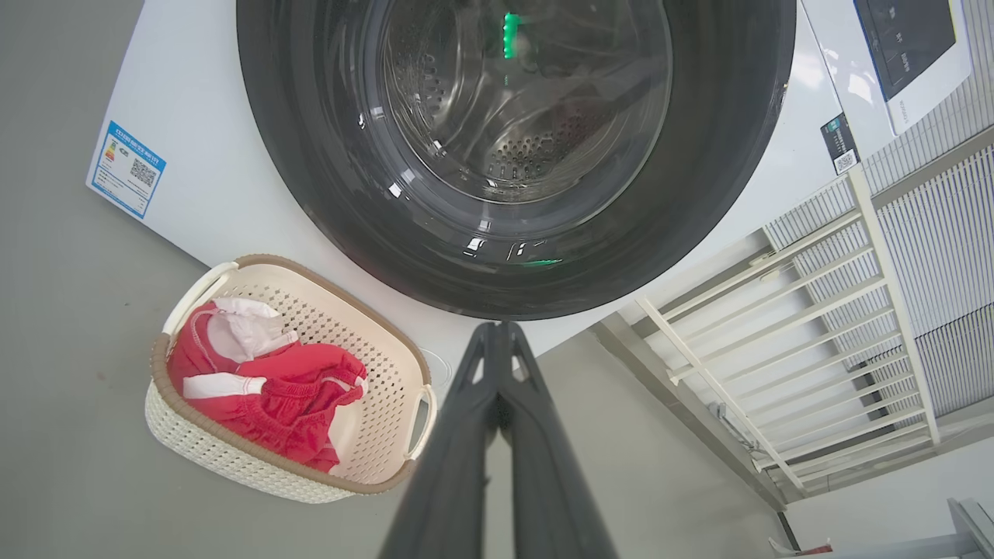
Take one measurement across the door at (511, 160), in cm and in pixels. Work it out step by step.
Actual size ~ 47.6 cm
Edges: (272, 160), (760, 160)
Size in the image = 760 - 272 = 488 px
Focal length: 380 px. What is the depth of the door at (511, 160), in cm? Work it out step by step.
Distance = focal length * actual size / size in the image = 380 * 47.6 / 488 = 37.1 cm
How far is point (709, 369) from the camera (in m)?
1.662
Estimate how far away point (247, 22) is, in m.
0.311
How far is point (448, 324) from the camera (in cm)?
53.0
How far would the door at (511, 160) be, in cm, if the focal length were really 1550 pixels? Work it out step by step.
Distance = focal length * actual size / size in the image = 1550 * 47.6 / 488 = 151.2 cm
